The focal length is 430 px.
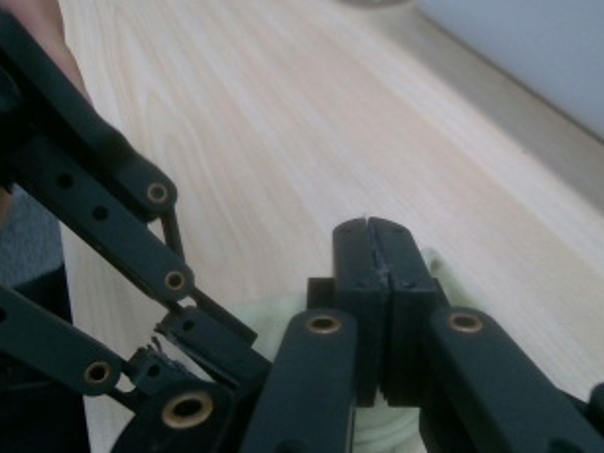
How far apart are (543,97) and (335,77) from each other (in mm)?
116

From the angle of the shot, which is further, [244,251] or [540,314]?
[244,251]

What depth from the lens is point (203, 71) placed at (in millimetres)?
283

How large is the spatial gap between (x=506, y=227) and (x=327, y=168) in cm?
8.7

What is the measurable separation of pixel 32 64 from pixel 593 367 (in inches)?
7.13

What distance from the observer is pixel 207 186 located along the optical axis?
0.218 metres

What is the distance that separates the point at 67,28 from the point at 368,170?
0.292 m

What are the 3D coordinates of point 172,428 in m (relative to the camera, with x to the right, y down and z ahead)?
(-0.015, 0.024, 0.051)

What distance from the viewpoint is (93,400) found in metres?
0.161

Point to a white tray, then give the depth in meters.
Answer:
[603,77], 0.169 meters

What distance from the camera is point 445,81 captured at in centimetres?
23.9

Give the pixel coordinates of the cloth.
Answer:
[433,270]

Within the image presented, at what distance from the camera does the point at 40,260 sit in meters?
1.106

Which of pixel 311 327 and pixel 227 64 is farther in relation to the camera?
pixel 227 64

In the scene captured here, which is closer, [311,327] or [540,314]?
[311,327]

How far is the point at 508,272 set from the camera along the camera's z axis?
0.533 feet

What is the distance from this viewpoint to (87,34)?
1.112ft

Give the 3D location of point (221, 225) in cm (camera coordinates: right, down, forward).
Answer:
(-3.7, 0.0, 20.1)

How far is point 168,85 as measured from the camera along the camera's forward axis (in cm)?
27.8
